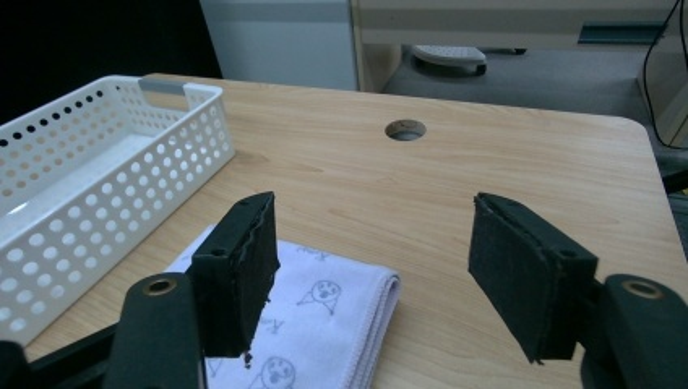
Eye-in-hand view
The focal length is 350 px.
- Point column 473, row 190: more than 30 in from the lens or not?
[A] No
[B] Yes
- [A] No
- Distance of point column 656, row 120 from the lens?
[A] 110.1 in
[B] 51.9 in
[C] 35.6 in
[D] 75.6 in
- [B] 51.9 in
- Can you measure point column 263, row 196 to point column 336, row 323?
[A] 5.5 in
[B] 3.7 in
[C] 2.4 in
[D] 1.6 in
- [A] 5.5 in
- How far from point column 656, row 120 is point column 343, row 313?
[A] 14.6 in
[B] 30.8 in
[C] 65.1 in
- [C] 65.1 in
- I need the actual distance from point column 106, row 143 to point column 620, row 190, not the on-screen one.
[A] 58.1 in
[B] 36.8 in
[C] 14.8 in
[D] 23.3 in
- [D] 23.3 in
